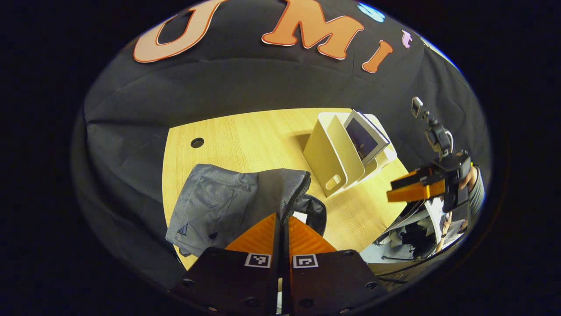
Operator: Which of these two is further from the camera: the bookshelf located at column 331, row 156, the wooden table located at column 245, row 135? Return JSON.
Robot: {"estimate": "wooden table"}
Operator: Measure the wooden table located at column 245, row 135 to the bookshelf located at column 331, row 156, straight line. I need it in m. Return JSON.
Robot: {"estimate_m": 0.344}
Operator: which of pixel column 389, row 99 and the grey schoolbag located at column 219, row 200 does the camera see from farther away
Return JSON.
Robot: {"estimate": "pixel column 389, row 99"}
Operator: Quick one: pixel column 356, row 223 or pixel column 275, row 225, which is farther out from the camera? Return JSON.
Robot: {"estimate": "pixel column 356, row 223"}
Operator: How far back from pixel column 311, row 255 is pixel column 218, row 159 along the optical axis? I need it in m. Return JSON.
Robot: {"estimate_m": 0.396}
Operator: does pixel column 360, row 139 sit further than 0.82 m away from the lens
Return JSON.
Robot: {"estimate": false}
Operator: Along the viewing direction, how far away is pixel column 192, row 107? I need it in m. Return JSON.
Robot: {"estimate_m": 0.460}
